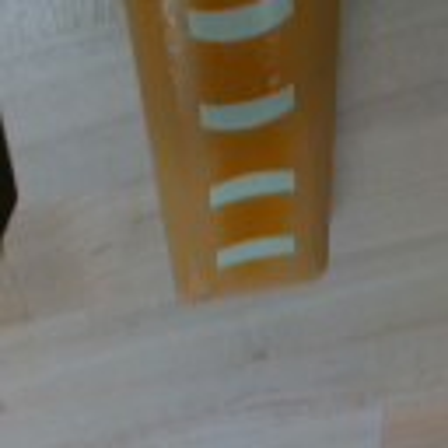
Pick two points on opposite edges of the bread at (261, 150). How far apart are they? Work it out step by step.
Real size ≈ 4.5 cm
Endpoints: (152, 150), (330, 150)
Size in the image = 330 - 152 = 178 px
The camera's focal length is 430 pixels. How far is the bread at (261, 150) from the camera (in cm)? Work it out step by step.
Distance from the camera = focal length * real size / size in the image = 430 * 4.5 / 178 = 10.9 cm
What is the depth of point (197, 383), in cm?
18.2
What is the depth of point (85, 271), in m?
0.148
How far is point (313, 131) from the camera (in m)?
0.105
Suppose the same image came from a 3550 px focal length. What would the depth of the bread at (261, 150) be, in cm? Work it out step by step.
Distance from the camera = focal length * real size / size in the image = 3550 * 4.5 / 178 = 89.7 cm
